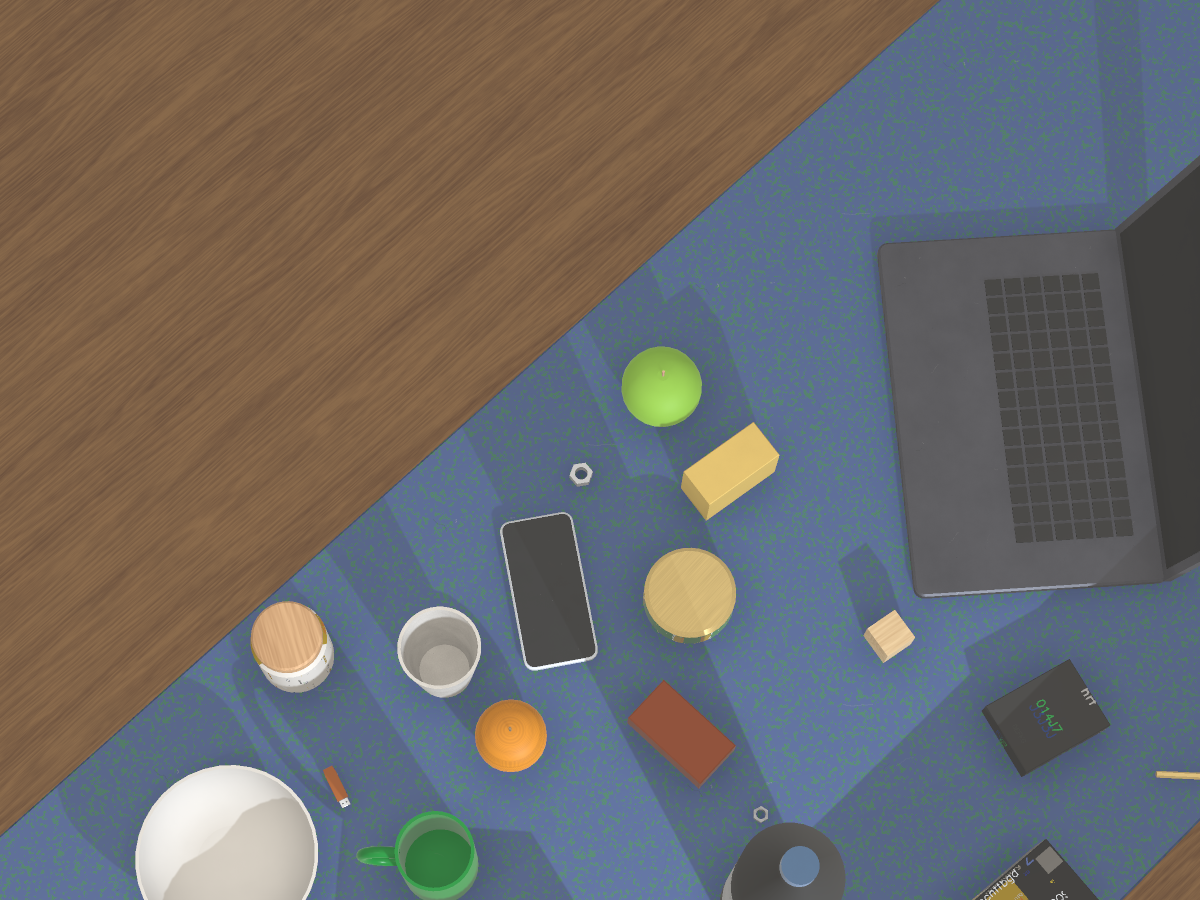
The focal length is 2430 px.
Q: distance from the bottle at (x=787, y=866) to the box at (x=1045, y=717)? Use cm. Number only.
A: 42
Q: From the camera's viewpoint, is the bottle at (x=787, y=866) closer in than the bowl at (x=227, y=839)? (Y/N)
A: Y.
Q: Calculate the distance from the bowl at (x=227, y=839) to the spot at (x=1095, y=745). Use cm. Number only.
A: 80
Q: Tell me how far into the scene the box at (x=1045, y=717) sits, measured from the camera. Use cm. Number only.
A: 221
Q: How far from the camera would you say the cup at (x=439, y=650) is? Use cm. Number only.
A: 225
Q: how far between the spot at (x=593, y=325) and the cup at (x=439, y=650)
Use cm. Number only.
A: 35
